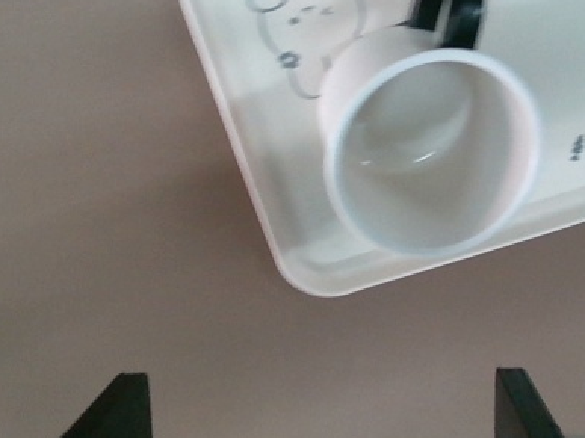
Are the gripper and the cup at (431, 148) aligned to within 4.4 cm? (Y/N)
N.
How far ahead of the fingertips, along the gripper's axis, is the cup at (431, 148) in cm? Reply in plain English.
About 18.1 cm along the axis.
